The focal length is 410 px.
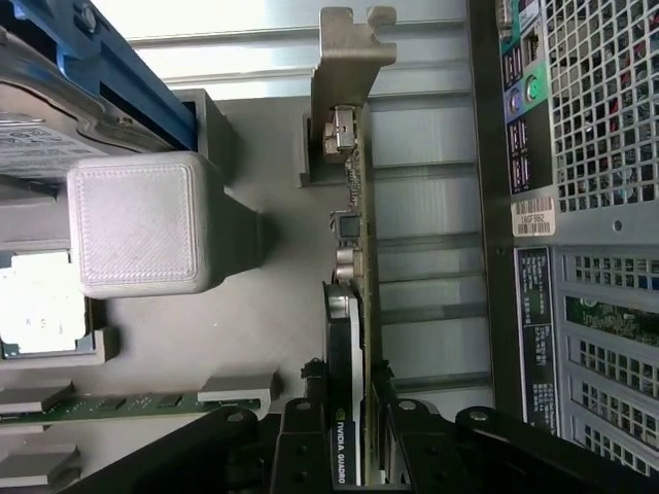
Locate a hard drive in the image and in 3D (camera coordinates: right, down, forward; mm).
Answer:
(42, 133), at (-88, -37, 124)

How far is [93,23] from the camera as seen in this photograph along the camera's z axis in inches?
3.87

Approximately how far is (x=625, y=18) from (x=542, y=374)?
0.163 metres

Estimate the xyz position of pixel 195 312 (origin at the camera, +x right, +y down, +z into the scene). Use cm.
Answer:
(-7.2, 3.3, 21.9)

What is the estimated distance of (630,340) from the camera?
16.0 cm

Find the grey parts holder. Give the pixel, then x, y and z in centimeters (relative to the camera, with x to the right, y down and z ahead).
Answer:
[268, 340], at (-3.3, 4.8, 22.0)

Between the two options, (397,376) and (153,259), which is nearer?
(153,259)

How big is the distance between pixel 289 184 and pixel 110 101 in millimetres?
115

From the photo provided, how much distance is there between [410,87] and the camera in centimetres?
22.5

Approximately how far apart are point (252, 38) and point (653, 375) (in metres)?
0.243

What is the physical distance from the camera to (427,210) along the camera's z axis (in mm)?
227

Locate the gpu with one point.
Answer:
(362,257)

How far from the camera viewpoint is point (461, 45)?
22.5 cm

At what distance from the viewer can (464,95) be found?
0.741 feet

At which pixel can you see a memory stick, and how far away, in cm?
(104,410), 20.0 cm

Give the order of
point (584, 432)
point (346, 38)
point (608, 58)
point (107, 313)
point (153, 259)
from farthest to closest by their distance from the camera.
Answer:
point (107, 313), point (584, 432), point (608, 58), point (346, 38), point (153, 259)

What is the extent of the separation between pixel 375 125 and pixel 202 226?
167 mm

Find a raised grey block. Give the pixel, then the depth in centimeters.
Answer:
(135, 221), 7.9 centimeters

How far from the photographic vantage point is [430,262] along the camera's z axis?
0.228m

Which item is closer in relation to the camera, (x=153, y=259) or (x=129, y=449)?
(x=153, y=259)

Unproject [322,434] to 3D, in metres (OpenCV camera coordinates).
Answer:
(-0.001, 0.040, 0.089)

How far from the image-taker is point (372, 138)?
0.225m
